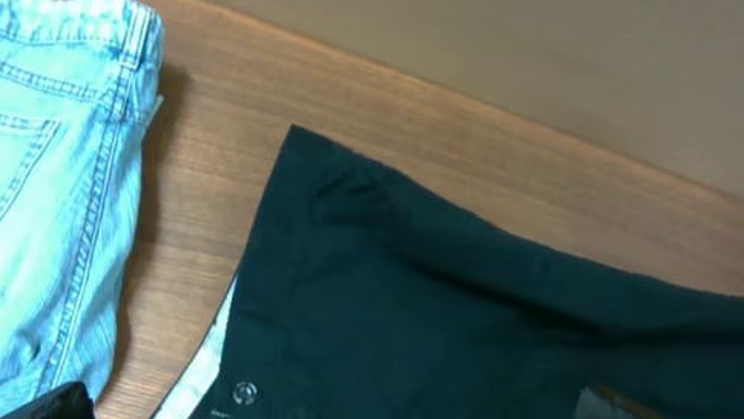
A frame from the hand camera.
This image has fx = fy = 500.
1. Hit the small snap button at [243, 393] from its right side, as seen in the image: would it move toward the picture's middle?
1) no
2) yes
1
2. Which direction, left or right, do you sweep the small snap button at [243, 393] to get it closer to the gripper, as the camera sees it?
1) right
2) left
1
